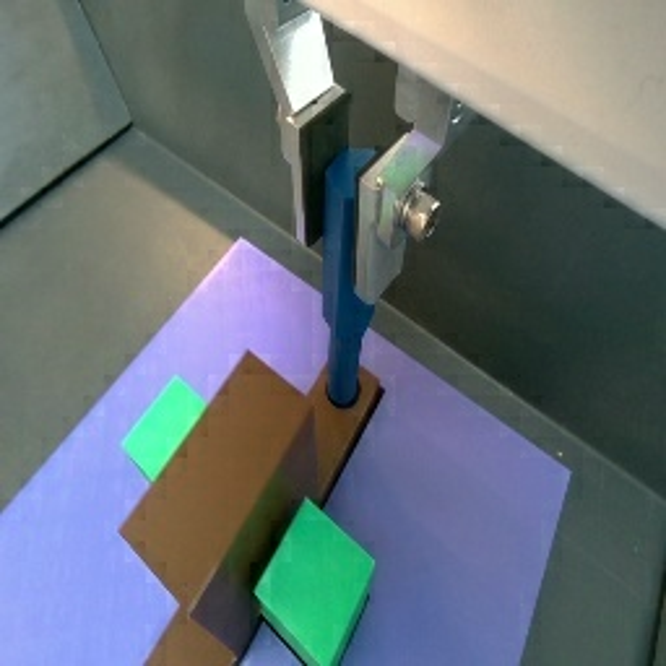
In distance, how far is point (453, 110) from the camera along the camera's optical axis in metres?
0.10

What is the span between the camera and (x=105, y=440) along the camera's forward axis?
21.7cm

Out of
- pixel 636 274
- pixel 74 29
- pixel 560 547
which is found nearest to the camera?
pixel 636 274

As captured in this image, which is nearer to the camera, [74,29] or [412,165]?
[412,165]

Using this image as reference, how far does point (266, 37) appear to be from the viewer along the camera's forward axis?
118 millimetres

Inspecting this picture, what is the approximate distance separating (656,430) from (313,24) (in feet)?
0.87

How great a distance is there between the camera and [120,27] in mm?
391

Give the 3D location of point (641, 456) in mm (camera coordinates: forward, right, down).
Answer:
(255, 201, 59)

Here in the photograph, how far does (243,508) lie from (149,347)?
15.0 centimetres

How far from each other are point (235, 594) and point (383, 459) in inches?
3.95

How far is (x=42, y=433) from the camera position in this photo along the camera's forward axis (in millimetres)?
278

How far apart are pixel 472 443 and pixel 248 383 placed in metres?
0.13

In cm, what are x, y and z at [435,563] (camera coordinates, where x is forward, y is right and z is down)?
(19.0, 5.2, 8.1)

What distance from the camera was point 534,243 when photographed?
0.25 m

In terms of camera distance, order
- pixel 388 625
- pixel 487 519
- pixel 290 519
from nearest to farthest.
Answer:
pixel 290 519 < pixel 388 625 < pixel 487 519

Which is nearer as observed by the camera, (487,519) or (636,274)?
(487,519)

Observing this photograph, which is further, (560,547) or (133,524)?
(560,547)

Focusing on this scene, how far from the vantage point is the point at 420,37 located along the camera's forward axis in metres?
0.07

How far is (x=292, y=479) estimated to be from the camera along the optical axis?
0.14 m

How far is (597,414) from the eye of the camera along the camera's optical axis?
26.3cm

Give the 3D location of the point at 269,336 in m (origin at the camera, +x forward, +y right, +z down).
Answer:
(0.249, -0.034, 0.002)

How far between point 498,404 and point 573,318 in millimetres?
66

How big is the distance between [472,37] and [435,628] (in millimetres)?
176
